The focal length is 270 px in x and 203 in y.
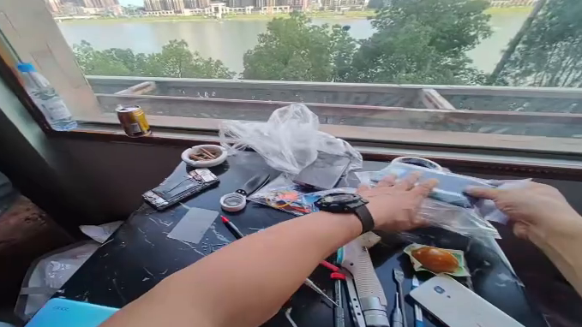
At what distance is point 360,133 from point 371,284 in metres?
0.547

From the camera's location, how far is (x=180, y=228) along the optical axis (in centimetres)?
40.1

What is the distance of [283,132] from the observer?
1.844 feet

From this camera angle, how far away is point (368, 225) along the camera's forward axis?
299 millimetres

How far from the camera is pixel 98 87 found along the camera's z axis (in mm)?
1060

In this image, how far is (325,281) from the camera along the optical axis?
34.7 centimetres

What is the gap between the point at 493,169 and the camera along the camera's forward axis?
2.141ft

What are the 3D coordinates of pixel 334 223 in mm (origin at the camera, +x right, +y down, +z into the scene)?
(40, 77, 262)

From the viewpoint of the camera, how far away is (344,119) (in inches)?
31.78

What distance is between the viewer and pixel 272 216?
46.8 centimetres

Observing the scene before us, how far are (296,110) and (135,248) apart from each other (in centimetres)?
43.1

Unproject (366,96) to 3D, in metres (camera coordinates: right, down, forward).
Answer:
(0.274, -0.332, 1.098)

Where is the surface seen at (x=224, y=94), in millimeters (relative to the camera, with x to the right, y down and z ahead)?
(-282, -377, 1114)

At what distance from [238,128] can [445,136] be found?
22.36 inches

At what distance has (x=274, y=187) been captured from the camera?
1.667 ft
